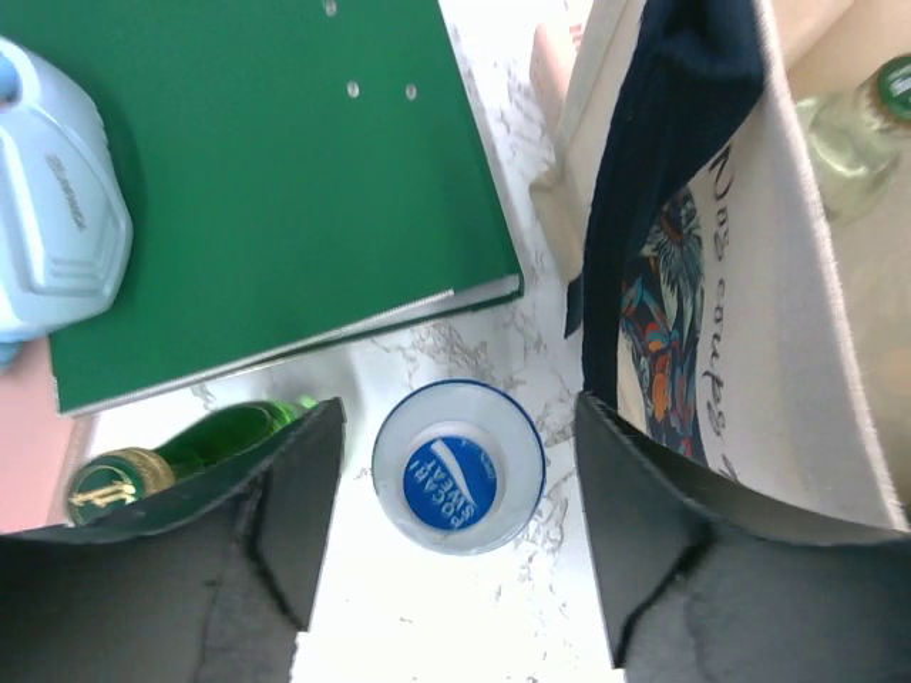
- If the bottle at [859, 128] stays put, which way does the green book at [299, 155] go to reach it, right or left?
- Right
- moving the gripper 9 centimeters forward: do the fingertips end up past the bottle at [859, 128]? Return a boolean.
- False
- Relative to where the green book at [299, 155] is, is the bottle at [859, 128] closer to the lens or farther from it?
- Closer
